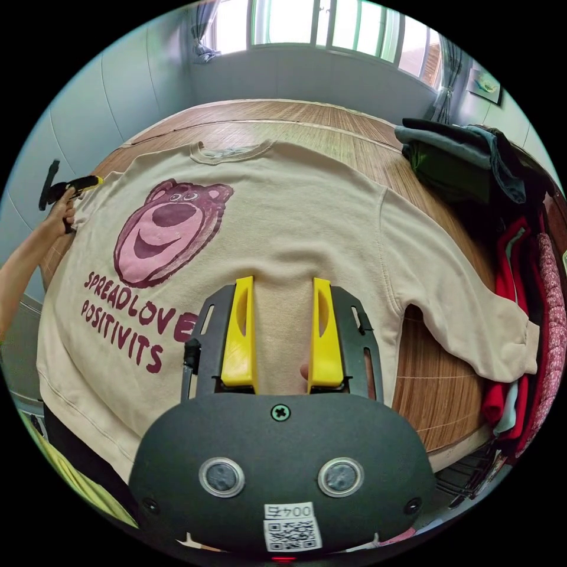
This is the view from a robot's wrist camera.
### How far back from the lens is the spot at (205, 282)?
~14.6 cm.

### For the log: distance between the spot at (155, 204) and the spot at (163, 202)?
~1.8 cm.

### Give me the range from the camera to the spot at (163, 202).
~19.2 cm.

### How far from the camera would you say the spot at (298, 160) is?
~22.9 cm.

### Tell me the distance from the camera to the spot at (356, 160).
~25.9 cm.

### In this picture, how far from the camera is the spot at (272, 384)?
~11.5 cm.

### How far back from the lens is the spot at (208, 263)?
~15.4 cm.

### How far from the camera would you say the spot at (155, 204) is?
~19.0 cm.

